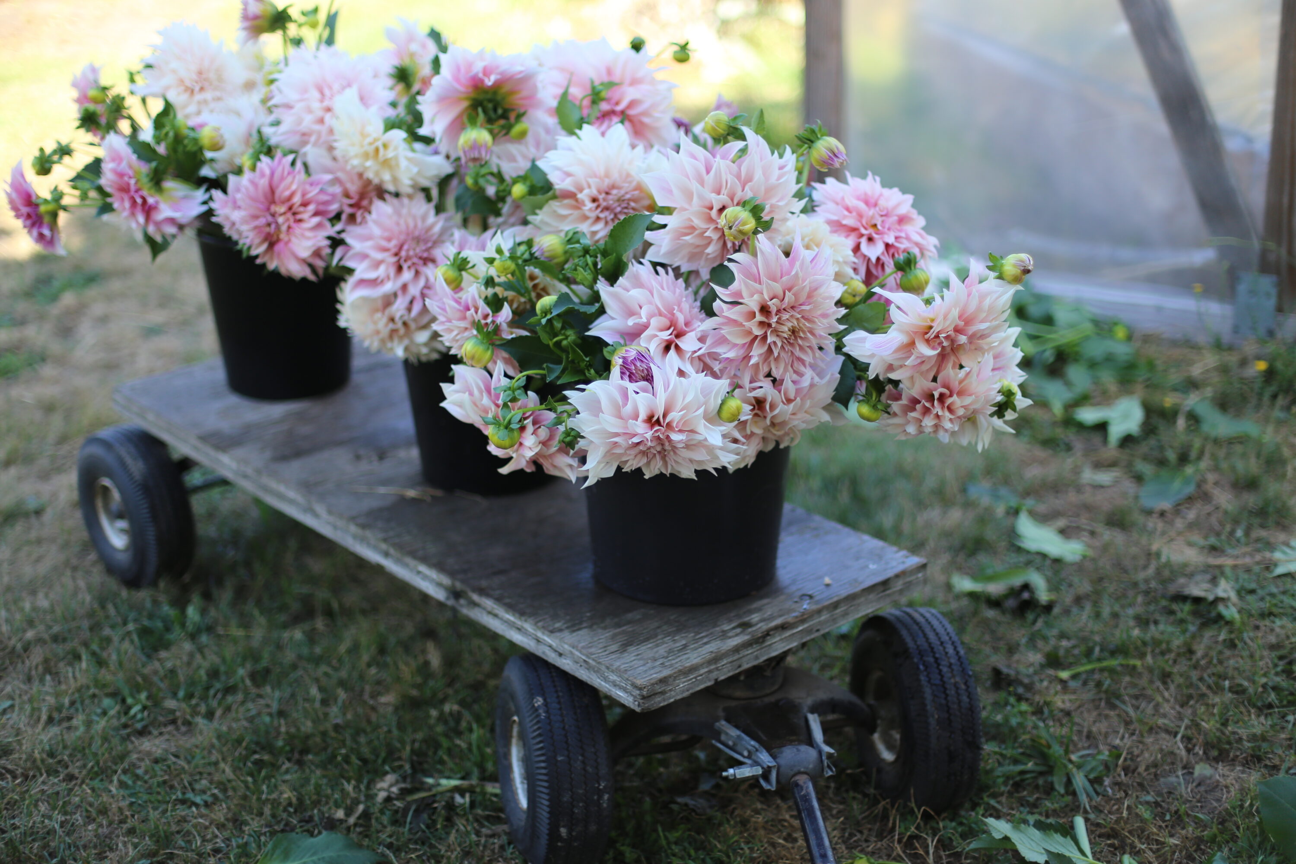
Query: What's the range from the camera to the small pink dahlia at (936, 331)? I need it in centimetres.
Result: 152 centimetres.
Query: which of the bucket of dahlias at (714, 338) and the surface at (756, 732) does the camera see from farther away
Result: The surface at (756, 732).
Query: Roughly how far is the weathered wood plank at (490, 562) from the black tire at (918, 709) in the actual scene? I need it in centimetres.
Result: 58 centimetres.
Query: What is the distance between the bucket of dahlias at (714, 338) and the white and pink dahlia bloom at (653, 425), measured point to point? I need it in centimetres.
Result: 14 centimetres.
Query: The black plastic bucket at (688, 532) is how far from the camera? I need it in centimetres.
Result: 174 centimetres.
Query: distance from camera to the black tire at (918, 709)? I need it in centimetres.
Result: 187 centimetres.
